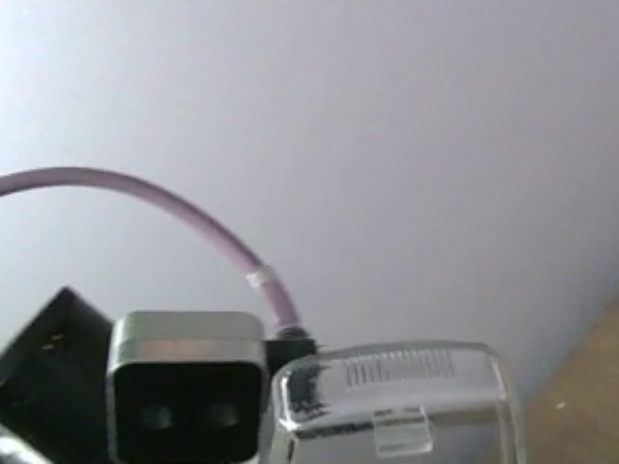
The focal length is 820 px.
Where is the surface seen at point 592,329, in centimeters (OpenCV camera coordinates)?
(29.7, 10.2, 82.3)

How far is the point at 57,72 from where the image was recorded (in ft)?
2.612

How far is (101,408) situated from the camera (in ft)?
1.029

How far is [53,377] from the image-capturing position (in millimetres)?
311

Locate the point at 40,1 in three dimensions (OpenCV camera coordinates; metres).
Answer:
(-0.240, -0.209, 0.791)

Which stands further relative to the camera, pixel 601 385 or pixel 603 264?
pixel 603 264

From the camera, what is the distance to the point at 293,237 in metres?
0.839

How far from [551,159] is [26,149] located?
52.8 cm

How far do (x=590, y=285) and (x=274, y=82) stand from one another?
411mm

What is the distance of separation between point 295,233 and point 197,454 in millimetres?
591

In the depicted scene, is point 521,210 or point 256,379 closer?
point 256,379

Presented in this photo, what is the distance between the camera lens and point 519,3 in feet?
2.834

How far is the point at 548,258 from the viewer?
34.63 inches

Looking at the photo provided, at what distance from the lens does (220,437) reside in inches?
9.66

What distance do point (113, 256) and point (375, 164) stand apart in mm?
271

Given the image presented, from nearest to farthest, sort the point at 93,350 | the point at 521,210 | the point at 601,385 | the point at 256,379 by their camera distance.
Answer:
the point at 256,379 → the point at 93,350 → the point at 601,385 → the point at 521,210

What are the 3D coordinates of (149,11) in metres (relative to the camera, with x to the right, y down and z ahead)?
(-0.147, -0.207, 0.806)

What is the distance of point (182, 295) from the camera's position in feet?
2.697

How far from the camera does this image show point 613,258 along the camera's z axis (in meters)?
0.891

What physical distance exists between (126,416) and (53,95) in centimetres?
61.3

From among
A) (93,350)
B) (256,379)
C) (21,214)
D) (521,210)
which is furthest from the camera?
(521,210)

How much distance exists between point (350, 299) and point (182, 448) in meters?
0.607

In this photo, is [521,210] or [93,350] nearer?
[93,350]
